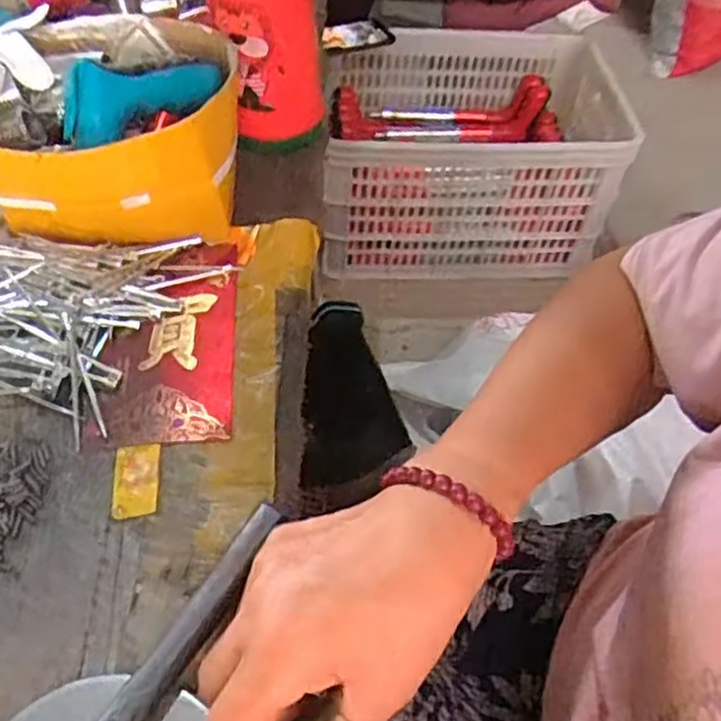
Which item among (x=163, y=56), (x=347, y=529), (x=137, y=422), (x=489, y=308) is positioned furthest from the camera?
(x=489, y=308)

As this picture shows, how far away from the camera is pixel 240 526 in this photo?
38.4cm

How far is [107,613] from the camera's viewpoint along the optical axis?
0.36m

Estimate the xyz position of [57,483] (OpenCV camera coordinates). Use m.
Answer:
(-0.173, 0.070, 0.409)

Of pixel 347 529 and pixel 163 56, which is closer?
pixel 347 529

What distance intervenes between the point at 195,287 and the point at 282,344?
8.0 cm

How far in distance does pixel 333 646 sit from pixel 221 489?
0.15 m

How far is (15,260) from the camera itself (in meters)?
0.49

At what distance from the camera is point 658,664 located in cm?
31.6

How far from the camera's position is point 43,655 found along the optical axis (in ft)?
1.14

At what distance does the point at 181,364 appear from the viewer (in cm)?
45.6

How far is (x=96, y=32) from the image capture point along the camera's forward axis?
526 millimetres

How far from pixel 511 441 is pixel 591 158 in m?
0.92

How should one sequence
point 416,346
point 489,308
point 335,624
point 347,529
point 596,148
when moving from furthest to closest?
point 489,308, point 416,346, point 596,148, point 347,529, point 335,624

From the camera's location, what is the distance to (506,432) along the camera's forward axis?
0.33 metres

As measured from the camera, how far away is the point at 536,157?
1.12m

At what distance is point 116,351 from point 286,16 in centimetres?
26.9

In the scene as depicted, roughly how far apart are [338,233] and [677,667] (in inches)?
39.14

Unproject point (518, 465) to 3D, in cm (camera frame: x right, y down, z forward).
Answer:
(7.0, 4.6, 31.8)

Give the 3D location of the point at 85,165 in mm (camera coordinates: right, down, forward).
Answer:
(-175, -124, 456)

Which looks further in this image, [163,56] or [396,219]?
[396,219]

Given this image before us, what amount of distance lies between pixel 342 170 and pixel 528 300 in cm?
45.7

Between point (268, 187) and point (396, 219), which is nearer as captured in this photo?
point (268, 187)
